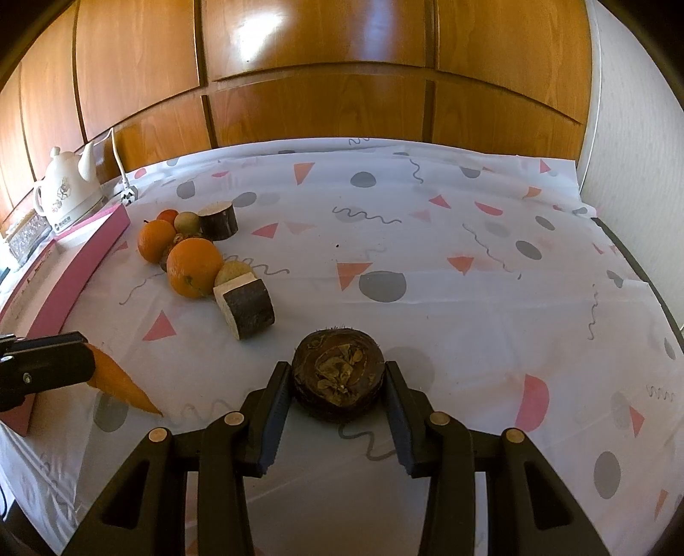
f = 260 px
Question: What's the camera's distance to the surface at (172,436), in centimeters? Roughly is fine.
Answer: 6

Question: Pick the farther one: the surface at (227,266) or the surface at (517,173).
Answer: surface at (517,173)

Question: What depth does the camera see the surface at (293,157) at, in centimeters? Roughly is fine.
Answer: 36

